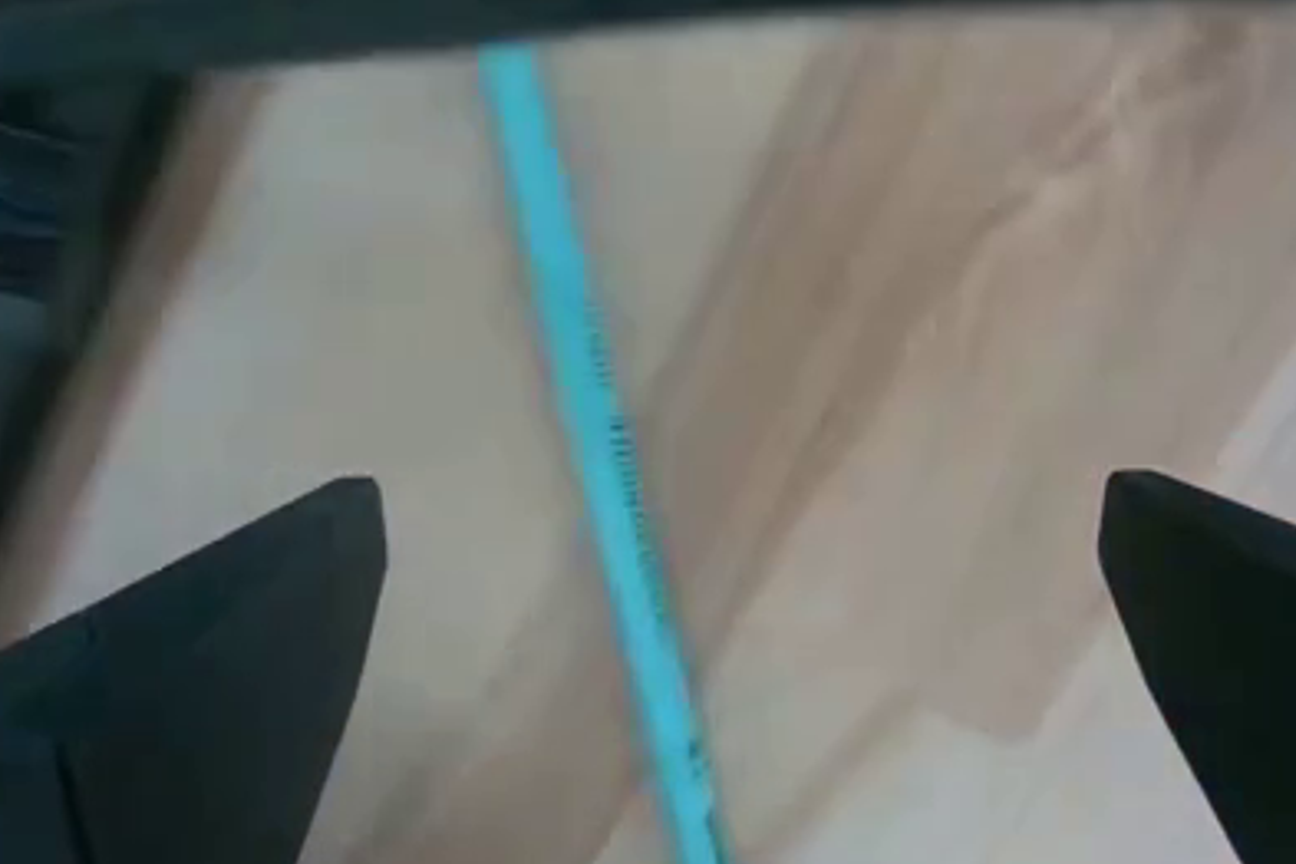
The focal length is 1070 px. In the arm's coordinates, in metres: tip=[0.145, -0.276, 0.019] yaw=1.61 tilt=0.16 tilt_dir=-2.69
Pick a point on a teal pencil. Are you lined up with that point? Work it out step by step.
Teal pencil: at (575, 334)
Going straight down, the gripper lands at: (735, 415)
Error right in the image ≈ -0.021 m
Error up in the image ≈ 0.011 m
Image right, in the arm's axes = (cos(yaw), sin(yaw)) = (cos(1.61), sin(1.61)) = (-0.039, 0.999)
Image up, in the arm's axes = (-sin(yaw), cos(yaw)) = (-0.999, -0.039)
Move = error right · image right + error up · image up = -0.021 · (-0.039, 0.999) + 0.011 · (-0.999, -0.039) = (-0.010, -0.021) m
New position = tip + move = (0.145, -0.276) + (-0.010, -0.021) = (0.135, -0.297) m
Length of the move = √((-0.010)² + (-0.021)²) = 0.023 m
Lined up (within 0.02 m)? 0.023 ≥ 0.02, so no
